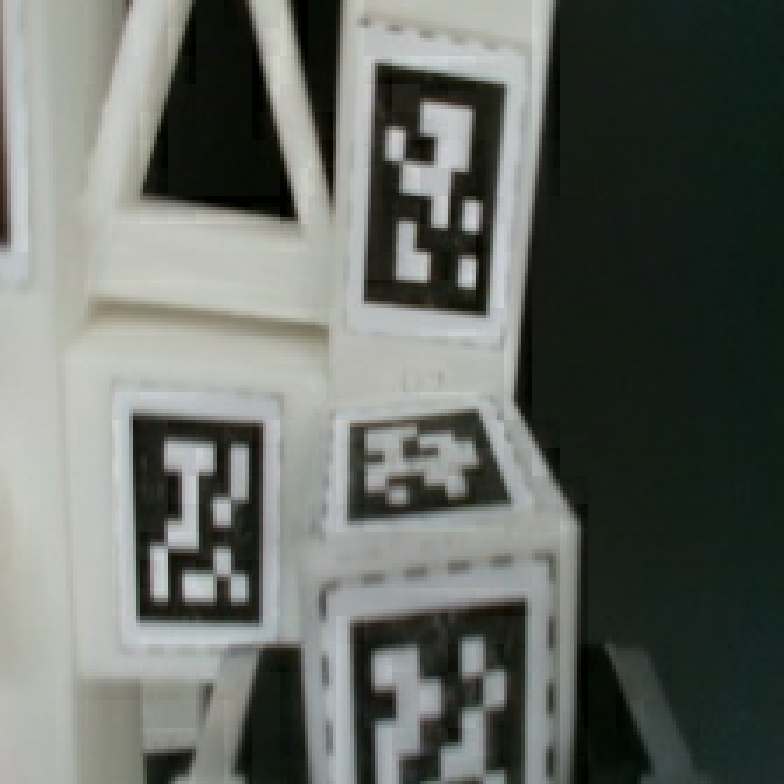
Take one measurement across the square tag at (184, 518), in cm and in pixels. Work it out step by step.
Real size ≈ 2.4 cm
Edges: (120, 518), (278, 518)
Size in the image = 278 - 120 = 158 px
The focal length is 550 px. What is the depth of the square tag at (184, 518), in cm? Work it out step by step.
Depth = focal length * real size / size in the image = 550 * 2.4 / 158 = 8.4 cm
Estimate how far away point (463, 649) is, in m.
0.06
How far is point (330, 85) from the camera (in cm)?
16.0
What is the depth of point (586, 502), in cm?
19.5
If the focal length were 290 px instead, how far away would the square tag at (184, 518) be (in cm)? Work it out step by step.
Depth = focal length * real size / size in the image = 290 * 2.4 / 158 = 4.4 cm
